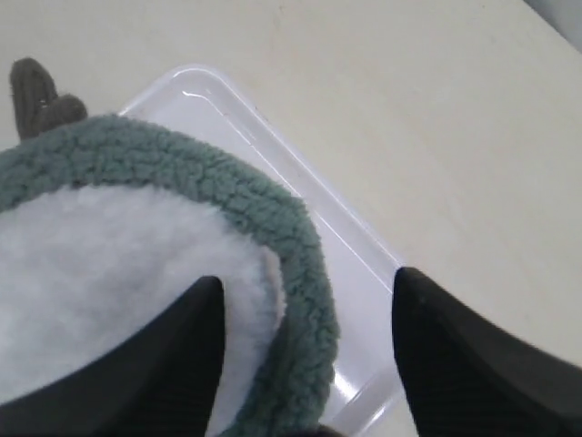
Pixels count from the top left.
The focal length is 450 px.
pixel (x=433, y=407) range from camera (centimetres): 9.2
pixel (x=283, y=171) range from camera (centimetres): 30.8
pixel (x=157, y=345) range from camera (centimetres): 8.1
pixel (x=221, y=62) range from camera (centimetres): 32.0
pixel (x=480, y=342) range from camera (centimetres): 7.8
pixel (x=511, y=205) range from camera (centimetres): 32.0
